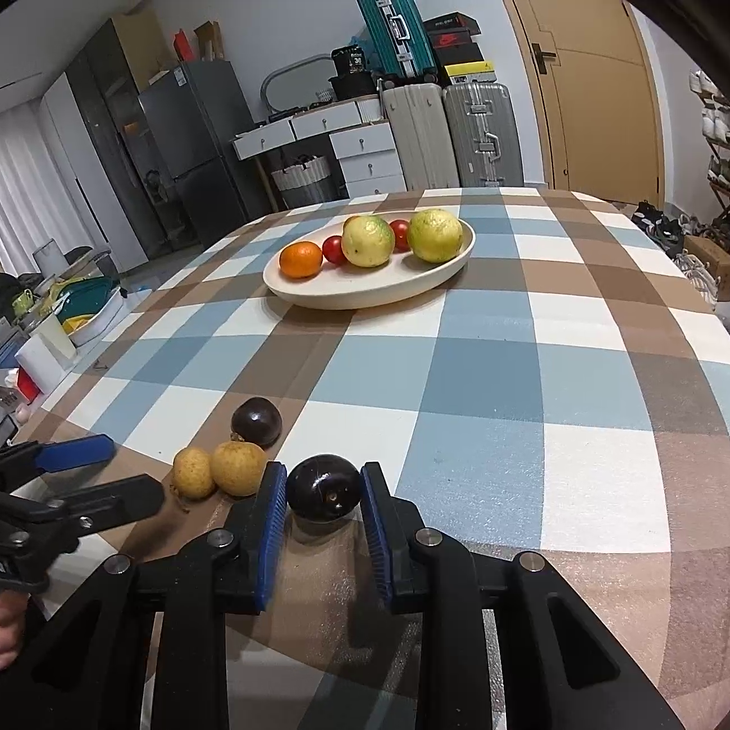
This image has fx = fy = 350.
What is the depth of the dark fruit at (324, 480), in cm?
12.4
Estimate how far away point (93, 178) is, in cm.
224.6
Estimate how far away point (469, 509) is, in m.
0.13
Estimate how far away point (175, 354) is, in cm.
30.2
